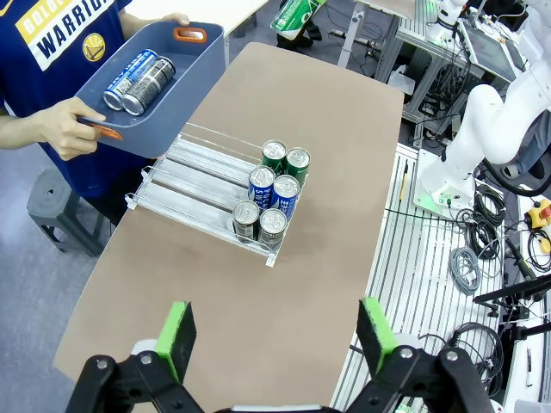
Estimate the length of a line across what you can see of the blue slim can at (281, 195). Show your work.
Physical size ≈ 4.8 cm
Endpoints: (273, 194), (296, 199)
Size in pixels = √((296 − 273)² + (199 − 194)²) = 24 px
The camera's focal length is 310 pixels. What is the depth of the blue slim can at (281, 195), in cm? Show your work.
Depth = focal length × physical size ÷ size in pixels = 310 × 4.8 ÷ 24 = 62.0 cm
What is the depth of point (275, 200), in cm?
62.1
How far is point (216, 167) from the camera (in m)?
0.768
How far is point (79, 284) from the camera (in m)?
1.404
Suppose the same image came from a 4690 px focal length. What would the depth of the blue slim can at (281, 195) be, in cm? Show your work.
Depth = focal length × physical size ÷ size in pixels = 4690 × 4.8 ÷ 24 = 938.0 cm
